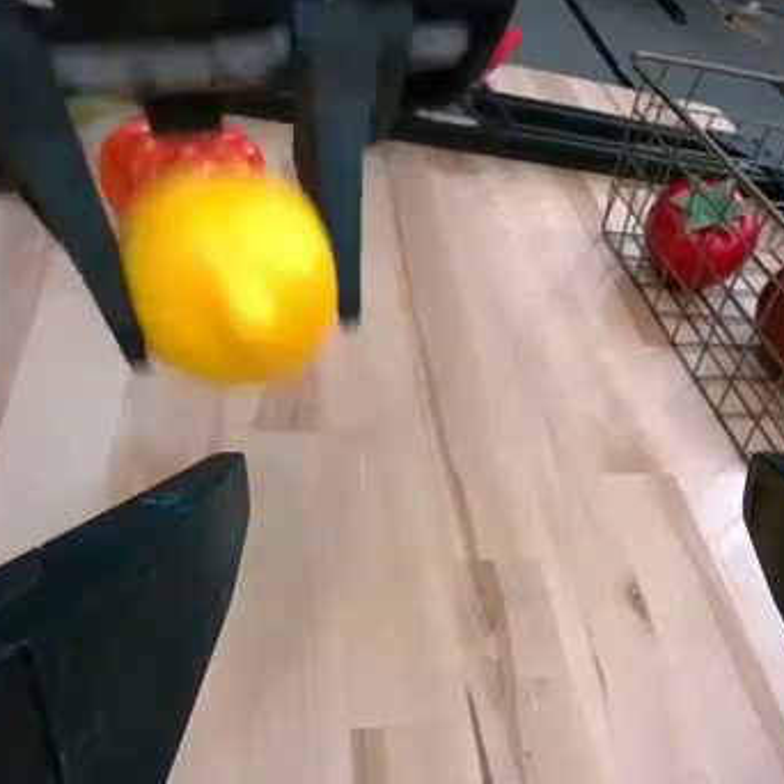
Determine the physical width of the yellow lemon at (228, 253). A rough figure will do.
approx. 2 inches
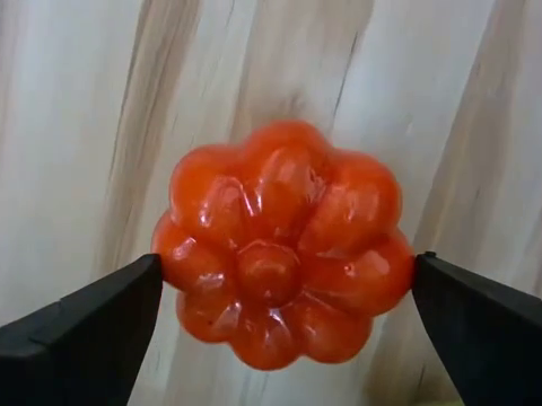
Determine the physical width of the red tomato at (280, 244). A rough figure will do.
approx. 3 inches
